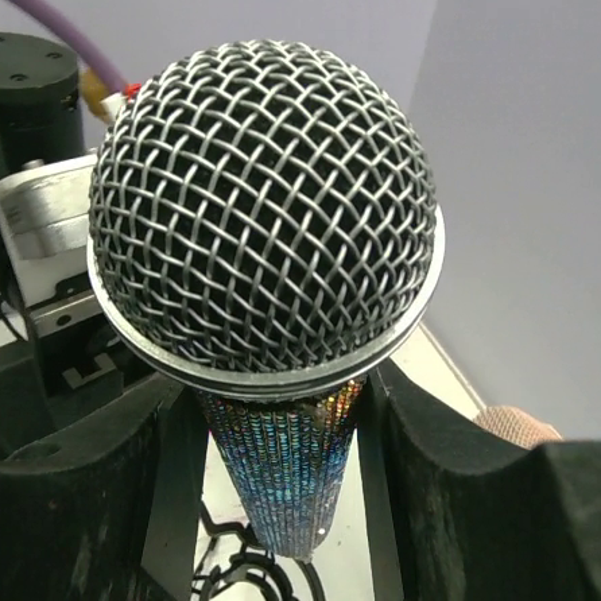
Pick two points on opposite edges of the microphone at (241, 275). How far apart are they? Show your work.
Physical size ≈ 5.2 cm
Edge pixels: (89, 209), (397, 344)
Size in pixels = √((397 − 89)² + (344 − 209)²) = 336 px
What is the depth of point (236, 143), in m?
0.069
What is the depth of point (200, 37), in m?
0.683
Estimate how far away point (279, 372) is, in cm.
8.1
